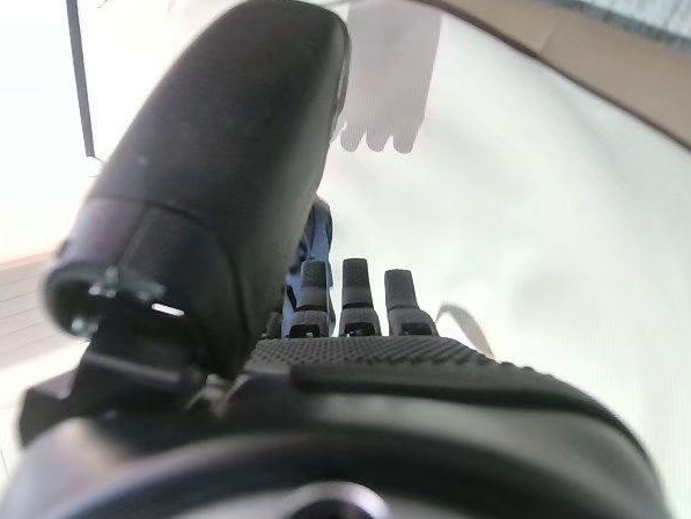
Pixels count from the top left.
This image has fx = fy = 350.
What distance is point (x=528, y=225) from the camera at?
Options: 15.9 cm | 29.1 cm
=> 29.1 cm
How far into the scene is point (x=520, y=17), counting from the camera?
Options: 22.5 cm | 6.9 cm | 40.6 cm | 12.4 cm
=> 40.6 cm
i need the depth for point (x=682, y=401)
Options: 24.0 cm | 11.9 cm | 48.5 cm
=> 24.0 cm
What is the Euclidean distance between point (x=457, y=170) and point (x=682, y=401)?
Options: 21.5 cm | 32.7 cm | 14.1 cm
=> 21.5 cm
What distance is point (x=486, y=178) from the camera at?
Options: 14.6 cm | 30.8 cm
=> 30.8 cm
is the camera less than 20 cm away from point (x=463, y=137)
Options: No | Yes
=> No
